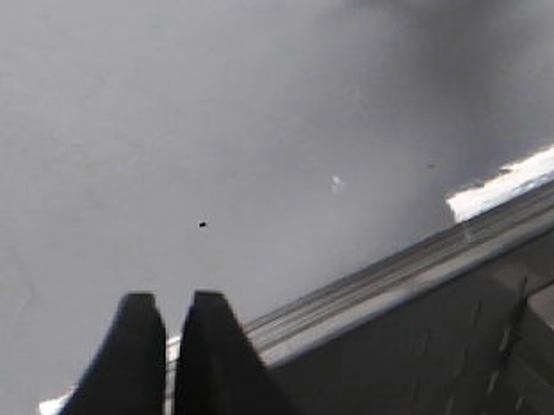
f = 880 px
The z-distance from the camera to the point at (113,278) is 0.319 m.
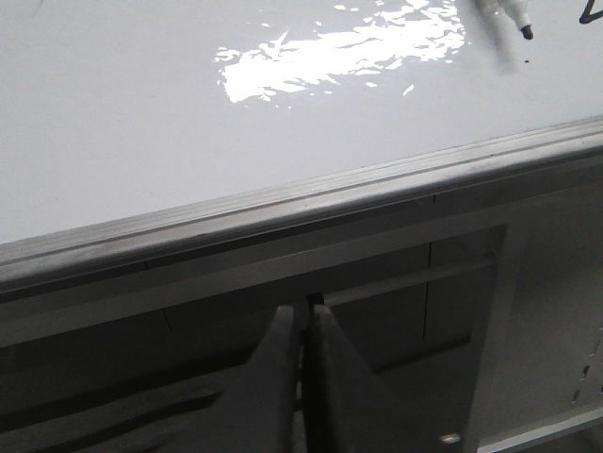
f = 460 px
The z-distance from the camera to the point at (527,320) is 0.430 m.
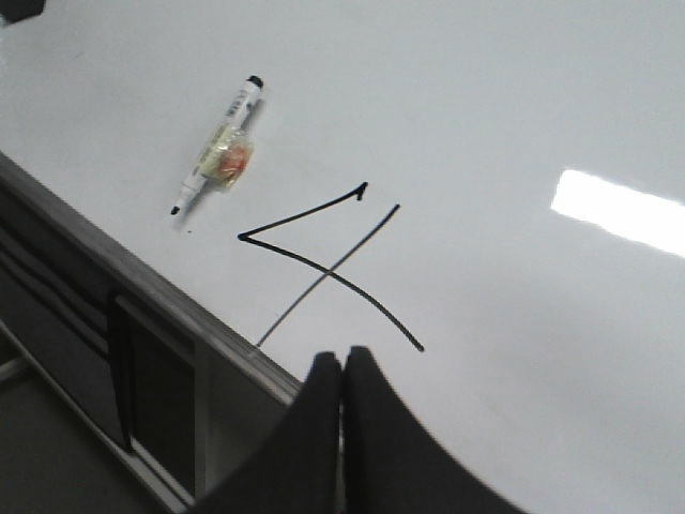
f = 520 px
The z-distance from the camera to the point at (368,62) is 0.426 m.
